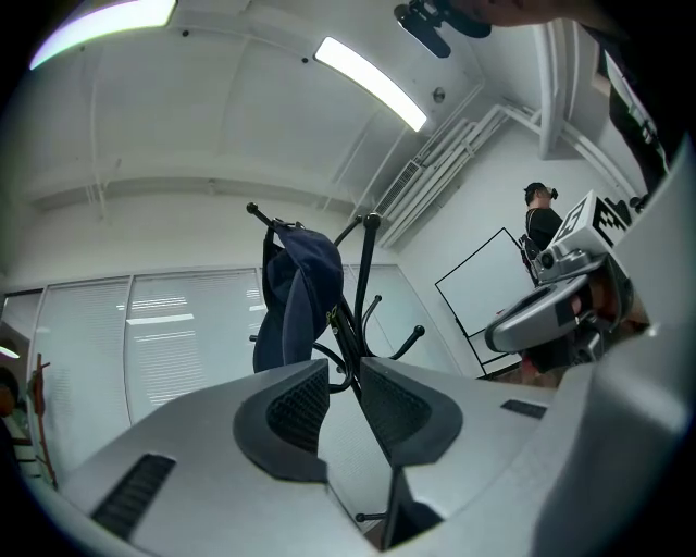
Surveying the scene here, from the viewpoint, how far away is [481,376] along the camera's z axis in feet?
5.86

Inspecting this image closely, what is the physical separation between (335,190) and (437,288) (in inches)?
81.79

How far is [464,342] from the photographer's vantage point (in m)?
2.03

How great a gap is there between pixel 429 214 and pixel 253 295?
2.72 m

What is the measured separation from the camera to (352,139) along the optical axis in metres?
1.59

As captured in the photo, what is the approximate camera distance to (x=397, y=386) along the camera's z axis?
73mm

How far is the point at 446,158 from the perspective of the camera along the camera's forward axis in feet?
5.40

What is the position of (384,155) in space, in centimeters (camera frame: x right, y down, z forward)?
(50.0, -163.5, 185.7)

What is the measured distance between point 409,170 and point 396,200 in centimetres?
44.1

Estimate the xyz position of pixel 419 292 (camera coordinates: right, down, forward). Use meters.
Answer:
(1.209, 0.239, 2.602)

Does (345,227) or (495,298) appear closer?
(495,298)

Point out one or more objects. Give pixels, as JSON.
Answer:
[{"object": "cap", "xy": [299, 295]}]

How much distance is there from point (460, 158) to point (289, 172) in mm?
2205

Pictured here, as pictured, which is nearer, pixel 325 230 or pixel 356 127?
pixel 356 127

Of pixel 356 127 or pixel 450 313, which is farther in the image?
pixel 450 313

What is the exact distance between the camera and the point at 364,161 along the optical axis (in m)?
1.89

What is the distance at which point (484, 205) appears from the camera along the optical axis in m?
1.77

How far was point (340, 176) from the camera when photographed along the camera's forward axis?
1928 mm
